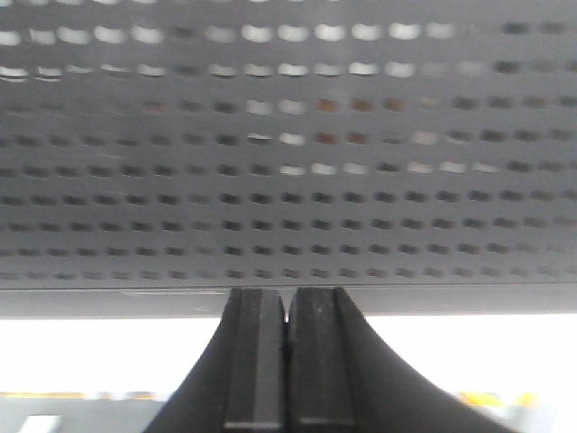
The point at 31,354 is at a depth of twenty-six centimetres.
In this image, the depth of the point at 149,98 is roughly twenty-one centimetres.
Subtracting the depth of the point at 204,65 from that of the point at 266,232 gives four centimetres.
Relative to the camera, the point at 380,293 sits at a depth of twenty-six centimetres.
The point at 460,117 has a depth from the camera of twenty-one centimetres.
